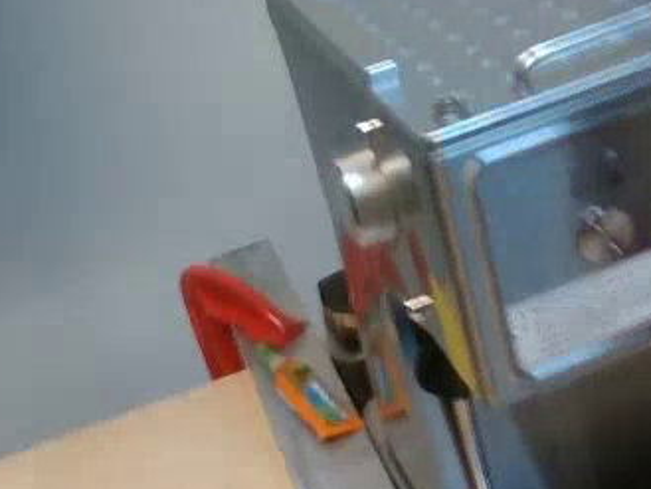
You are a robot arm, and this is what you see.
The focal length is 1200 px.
Q1. how far away is the espresso machine near [638, 183] from the camera in this shot
A1. 36.3 centimeters

Q2. If you stretched a string from the espresso machine near [638, 183] straight to the surface at [598, 177], how long would it be?
A2. 1.4 centimeters

Q3. For this image, is the surface at [529, 422] less than 70 centimeters away from the camera? True or false?
A3. True

Q4. What is the distance between the camera and the surface at [557, 256]?
A4. 36.7 centimeters

